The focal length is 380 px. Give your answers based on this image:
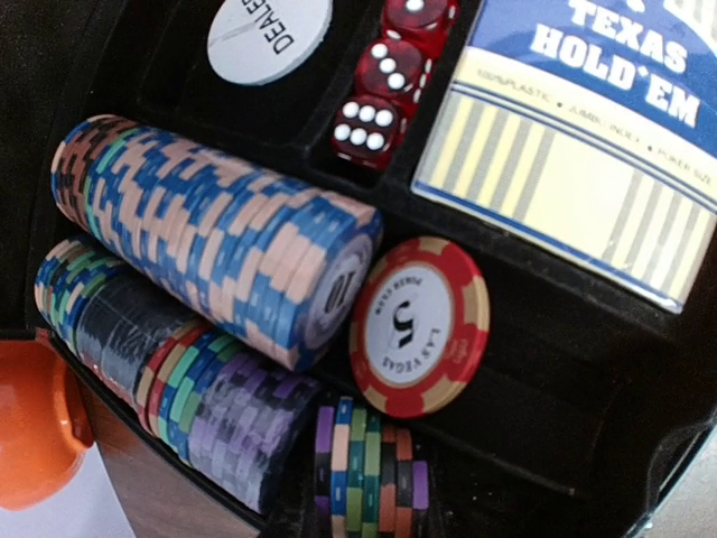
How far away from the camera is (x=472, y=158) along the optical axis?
0.234 ft

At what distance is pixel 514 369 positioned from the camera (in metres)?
0.091

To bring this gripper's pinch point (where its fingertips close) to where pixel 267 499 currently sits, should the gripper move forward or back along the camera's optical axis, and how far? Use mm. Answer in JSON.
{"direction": "back", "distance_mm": 17}

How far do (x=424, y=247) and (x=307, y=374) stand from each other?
4.2cm

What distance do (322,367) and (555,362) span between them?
0.195 feet

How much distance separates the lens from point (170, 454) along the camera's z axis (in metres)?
0.098

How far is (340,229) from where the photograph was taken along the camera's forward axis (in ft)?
0.217

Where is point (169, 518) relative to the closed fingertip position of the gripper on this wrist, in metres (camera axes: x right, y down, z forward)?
(-0.106, 0.074, 0.060)

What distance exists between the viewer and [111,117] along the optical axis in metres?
0.096

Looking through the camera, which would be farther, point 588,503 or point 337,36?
point 337,36

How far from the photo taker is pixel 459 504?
66 millimetres

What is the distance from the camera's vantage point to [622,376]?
8.2 centimetres

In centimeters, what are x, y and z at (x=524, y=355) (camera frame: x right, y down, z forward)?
(4.0, 1.9, 9.0)

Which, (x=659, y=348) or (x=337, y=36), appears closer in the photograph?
(x=659, y=348)

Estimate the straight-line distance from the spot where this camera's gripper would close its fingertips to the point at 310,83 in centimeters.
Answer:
11.3

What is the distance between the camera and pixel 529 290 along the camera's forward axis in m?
0.078

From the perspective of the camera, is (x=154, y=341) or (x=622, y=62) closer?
(x=622, y=62)

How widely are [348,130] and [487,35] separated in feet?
0.127

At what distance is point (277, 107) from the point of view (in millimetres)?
105

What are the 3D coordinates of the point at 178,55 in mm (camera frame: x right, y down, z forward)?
(-68, -80, 107)

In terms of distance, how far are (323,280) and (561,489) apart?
0.074m

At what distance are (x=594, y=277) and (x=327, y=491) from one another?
0.069 metres

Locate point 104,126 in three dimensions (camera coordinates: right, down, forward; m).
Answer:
(-0.081, -0.047, 0.089)

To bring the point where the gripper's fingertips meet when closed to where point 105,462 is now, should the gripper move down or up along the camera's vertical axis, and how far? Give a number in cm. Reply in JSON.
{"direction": "down", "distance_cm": 5.5}

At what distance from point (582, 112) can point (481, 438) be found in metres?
0.075
